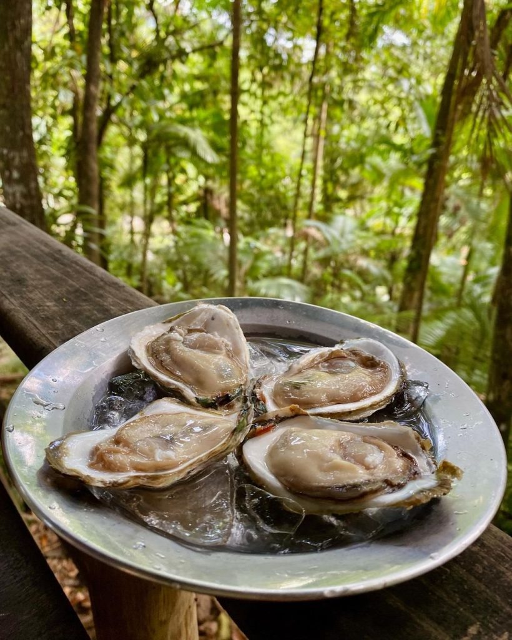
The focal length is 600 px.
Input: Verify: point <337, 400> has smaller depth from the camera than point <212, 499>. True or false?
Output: false
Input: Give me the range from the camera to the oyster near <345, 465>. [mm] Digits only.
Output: 261
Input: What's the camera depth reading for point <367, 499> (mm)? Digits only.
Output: 244
